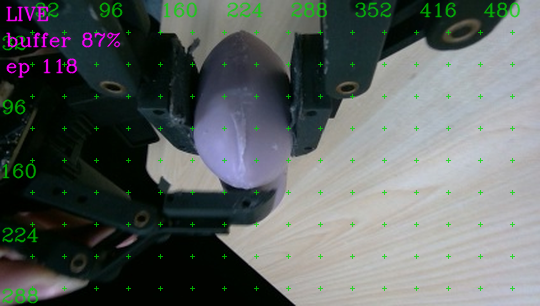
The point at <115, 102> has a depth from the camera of 3.8 inches.
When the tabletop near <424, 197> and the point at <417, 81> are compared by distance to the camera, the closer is the point at <417, 81>.
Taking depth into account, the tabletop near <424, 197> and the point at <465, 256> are 2.6 inches apart.
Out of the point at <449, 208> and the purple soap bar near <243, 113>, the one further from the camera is the point at <449, 208>.
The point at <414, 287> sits 11.1 inches from the camera.
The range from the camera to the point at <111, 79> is 2.5 inches.
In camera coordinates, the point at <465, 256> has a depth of 8.7 inches.
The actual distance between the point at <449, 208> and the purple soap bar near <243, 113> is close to 7.7 inches.
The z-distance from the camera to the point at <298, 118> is 3.1 inches.
